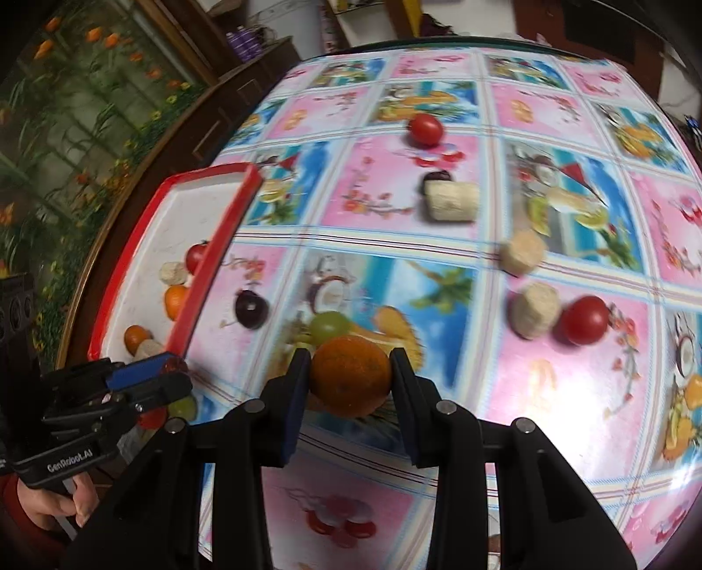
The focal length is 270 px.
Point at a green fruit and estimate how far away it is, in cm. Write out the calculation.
Location: (327, 325)
Edge pixels: (309, 333), (347, 317)
Size in the image = √((347 - 309)² + (333 - 317)²) = 41 px
Real size ≈ 2.5 cm
Distance = focal length × real size / size in the image = 270 × 2.5 / 41 = 16.5 cm
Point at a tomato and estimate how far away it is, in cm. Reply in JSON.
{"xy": [425, 127], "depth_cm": 19.9}
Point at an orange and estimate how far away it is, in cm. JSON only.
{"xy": [349, 372], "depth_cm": 10.3}
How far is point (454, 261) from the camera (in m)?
0.169
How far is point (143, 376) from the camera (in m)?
0.140
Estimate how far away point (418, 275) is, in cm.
17.4
